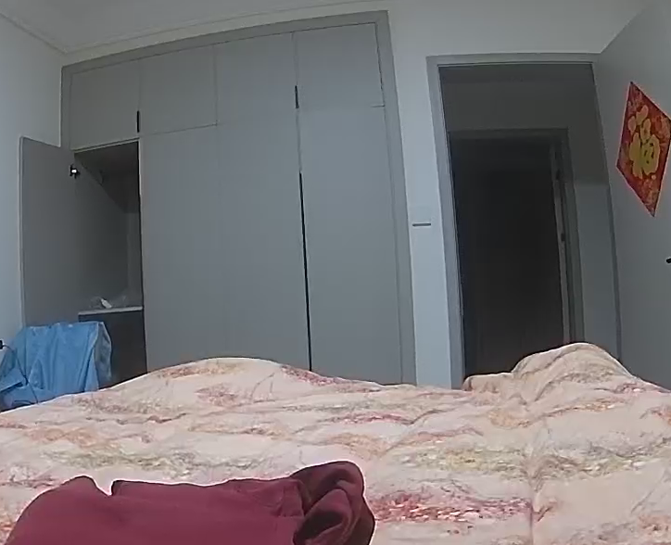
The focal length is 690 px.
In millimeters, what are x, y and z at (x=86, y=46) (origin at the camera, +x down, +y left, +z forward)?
(-1319, 1348, 3597)

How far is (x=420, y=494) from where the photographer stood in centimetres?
64.4

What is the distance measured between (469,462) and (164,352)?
2.74 metres

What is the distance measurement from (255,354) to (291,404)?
1726 mm

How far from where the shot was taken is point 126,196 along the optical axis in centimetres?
407.0

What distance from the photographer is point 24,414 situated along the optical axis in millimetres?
1403

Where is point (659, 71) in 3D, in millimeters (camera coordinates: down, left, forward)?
(-836, -1282, 2466)

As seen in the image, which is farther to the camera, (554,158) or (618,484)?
(554,158)

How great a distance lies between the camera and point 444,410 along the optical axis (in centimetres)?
127.0

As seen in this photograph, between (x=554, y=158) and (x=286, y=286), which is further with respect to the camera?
(x=554, y=158)

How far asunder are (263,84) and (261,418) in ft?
7.97

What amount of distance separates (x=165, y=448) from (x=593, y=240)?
3921 mm

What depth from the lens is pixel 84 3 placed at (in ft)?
11.03

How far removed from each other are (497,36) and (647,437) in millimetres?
2868

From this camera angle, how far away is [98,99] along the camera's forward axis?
3.56 m

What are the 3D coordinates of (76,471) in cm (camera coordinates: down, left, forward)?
(24.0, 32.0, 78.8)

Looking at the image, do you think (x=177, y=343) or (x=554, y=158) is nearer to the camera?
(x=177, y=343)

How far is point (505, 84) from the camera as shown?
167.32 inches

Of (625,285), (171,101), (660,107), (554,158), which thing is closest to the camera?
(660,107)

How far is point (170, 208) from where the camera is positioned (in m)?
3.41

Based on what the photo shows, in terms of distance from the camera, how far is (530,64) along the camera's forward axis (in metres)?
3.29

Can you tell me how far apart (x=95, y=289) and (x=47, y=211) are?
0.58m

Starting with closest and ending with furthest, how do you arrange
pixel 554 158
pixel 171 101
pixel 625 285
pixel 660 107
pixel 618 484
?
pixel 618 484
pixel 660 107
pixel 625 285
pixel 171 101
pixel 554 158
